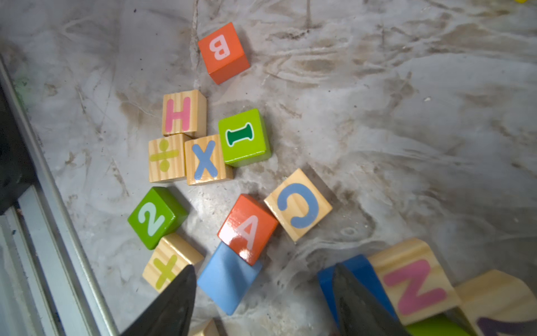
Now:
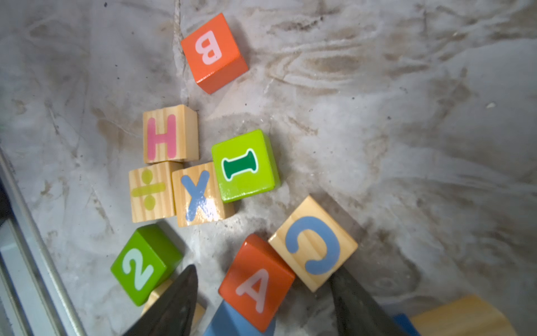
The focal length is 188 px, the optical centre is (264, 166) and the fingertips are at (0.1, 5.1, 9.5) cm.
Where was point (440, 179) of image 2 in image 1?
[391, 152]
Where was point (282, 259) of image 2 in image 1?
[272, 213]
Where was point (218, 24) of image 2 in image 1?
[228, 30]
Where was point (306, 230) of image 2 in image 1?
[294, 194]
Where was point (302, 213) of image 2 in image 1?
[292, 180]
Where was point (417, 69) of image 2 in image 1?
[377, 71]
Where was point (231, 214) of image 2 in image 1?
[230, 177]
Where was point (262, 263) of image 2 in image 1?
[254, 212]
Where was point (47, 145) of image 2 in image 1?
[74, 122]
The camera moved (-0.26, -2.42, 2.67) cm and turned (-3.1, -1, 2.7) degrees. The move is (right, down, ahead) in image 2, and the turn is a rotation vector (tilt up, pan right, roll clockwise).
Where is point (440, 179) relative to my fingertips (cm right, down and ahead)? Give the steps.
In image 1: (391, 152)
Lens distortion: small
With the camera's turn undone = (391, 152) rotated by (3.1, 1, -2.7) degrees = (396, 135)
Shift in x = 396 - 440 = -44 px
Pixels from centre = 396 - 264 = 132 px
Depth = (focal length * move right - pixels from centre * move ahead) / shift = (188 * (-0.26) - 132 * 2.67) / (-44) = (-48.88 - 352.44) / (-44) = -401.32 / (-44) = 9.1 cm
Right of the camera = (x - centre x) * depth / focal length = (440 - 264) * 9.1 / 188 = 8.5 cm
Down from the camera = (y - centre y) * depth / focal length = (179 - 166) * 9.1 / 188 = 0.6 cm
From the fingertips = (right, down, depth) - fingertips = (8.5, 0.6, 9.1) - (0.1, 5.1, 9.5) = (8.4, -4.5, -0.4) cm
Between the fingers? no
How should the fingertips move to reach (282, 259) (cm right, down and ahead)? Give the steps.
In image 1: (272, 213)
Lens distortion: small
With the camera's turn undone = (272, 213) rotated by (3.1, 1, -2.7) degrees = (277, 202)
Shift in y = 202 - 259 = -57 px
Pixels from centre = 202 - 166 = 36 px
Depth = (focal length * move down - pixels from centre * move ahead) / shift = (188 * (-2.42) - 36 * 2.67) / (-57) = (-454.96 - 96.12) / (-57) = -551.08 / (-57) = 9.7 cm
Right of the camera ~ 0.9 cm
Down from the camera ~ 4.5 cm
From the fingertips = (right, down, depth) - fingertips = (0.9, 4.5, 9.7) - (0.1, 5.1, 9.5) = (0.8, -0.6, 0.2) cm
Between the fingers? yes
